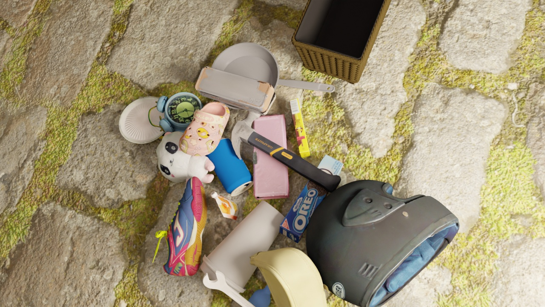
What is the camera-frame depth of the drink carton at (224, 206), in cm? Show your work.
Edge pixels: (216, 191), (232, 219)
True size across the line of sight ≈ 8.2 cm
Apparent size = √((232 − 216)² + (219 − 191)²) = 32 px
Focal length ≈ 390 px
Depth = focal length × true size / apparent size = 390 × 8.2 / 32 = 99.9 cm
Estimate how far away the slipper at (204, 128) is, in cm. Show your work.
Edge pixels: (220, 102), (191, 155)
True size across the line of sight ≈ 15.4 cm
Apparent size = √((220 − 191)² + (155 − 102)²) = 60 px
Depth = focal length × true size / apparent size = 390 × 15.4 / 60 = 100.1 cm
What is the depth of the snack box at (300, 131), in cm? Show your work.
Edge pixels: (293, 99), (305, 157)
True size across the line of sight ≈ 15.8 cm
Apparent size = √((305 − 293)² + (157 − 99)²) = 59 px
Depth = focal length × true size / apparent size = 390 × 15.8 / 59 = 104.4 cm
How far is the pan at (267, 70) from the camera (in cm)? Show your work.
Edge pixels: (219, 53), (334, 90)
True size across the line of sight ≈ 33.5 cm
Apparent size = √((334 − 219)² + (90 − 53)²) = 121 px
Depth = focal length × true size / apparent size = 390 × 33.5 / 121 = 108.0 cm
